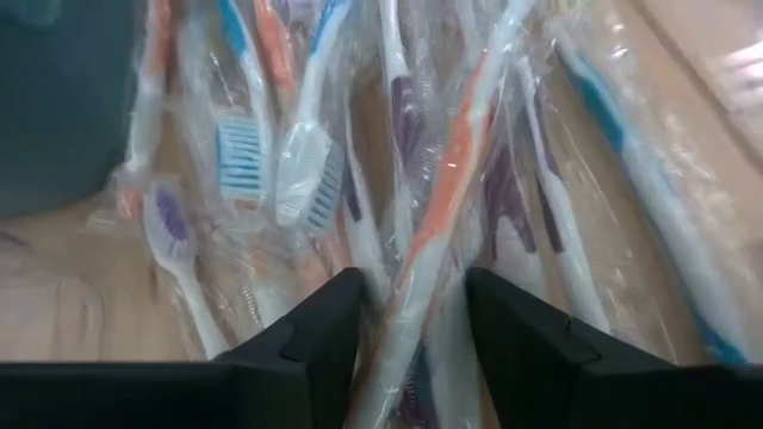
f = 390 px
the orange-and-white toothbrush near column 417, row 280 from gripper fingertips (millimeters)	7
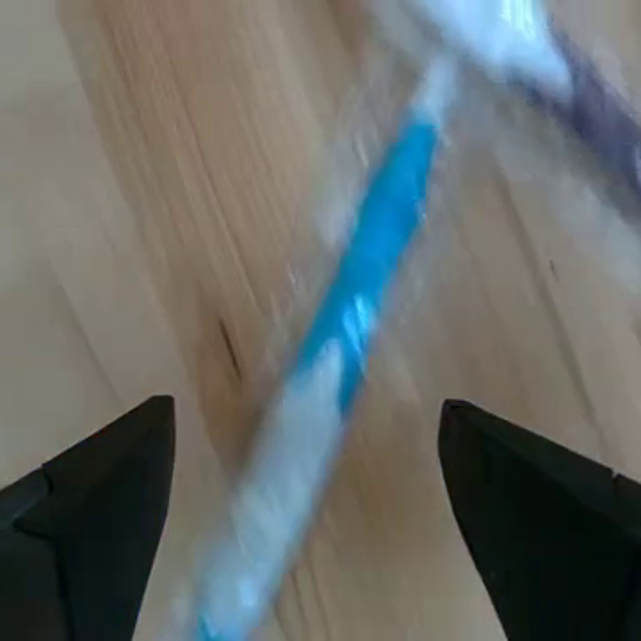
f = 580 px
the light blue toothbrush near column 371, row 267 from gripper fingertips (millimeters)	34
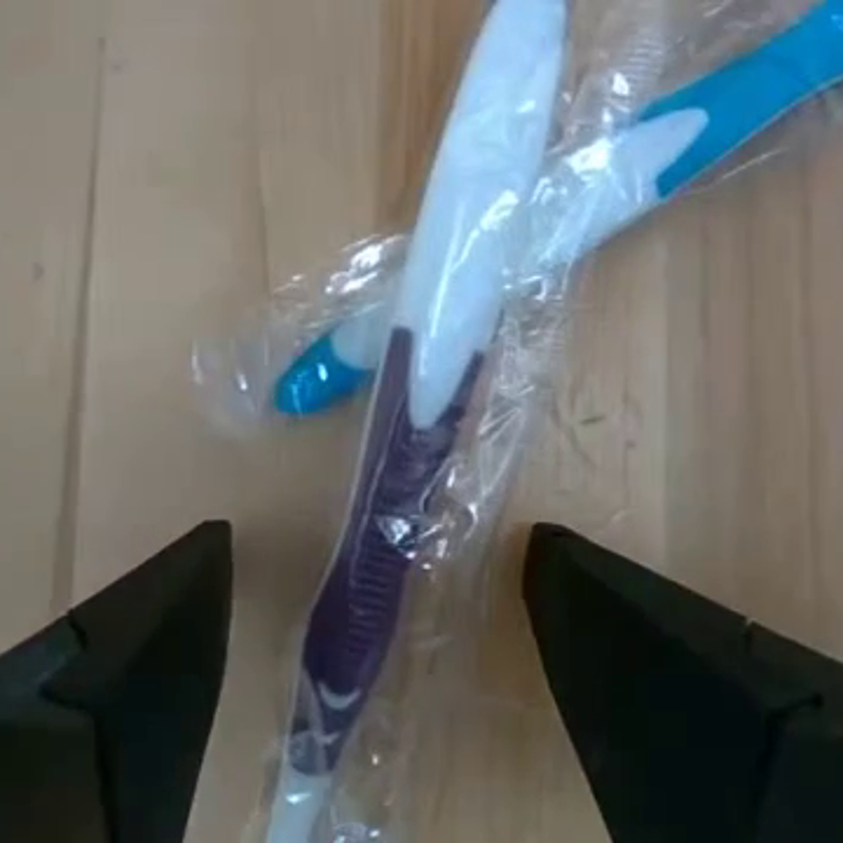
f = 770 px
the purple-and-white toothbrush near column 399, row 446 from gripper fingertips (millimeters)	18
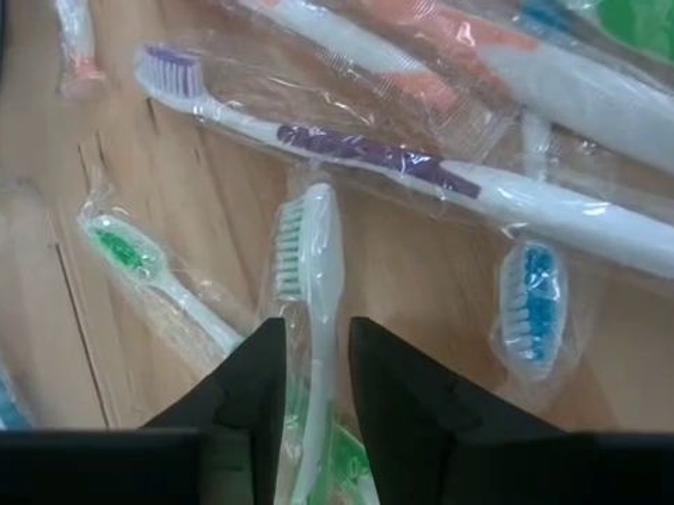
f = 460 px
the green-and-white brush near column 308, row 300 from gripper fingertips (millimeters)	15
